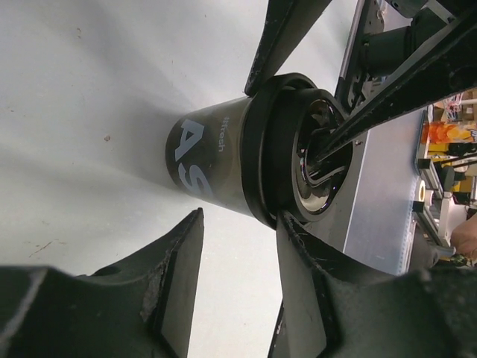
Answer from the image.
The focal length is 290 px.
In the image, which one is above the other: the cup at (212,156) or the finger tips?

the cup at (212,156)

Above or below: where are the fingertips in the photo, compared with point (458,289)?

above

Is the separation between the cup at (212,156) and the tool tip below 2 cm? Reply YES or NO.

NO

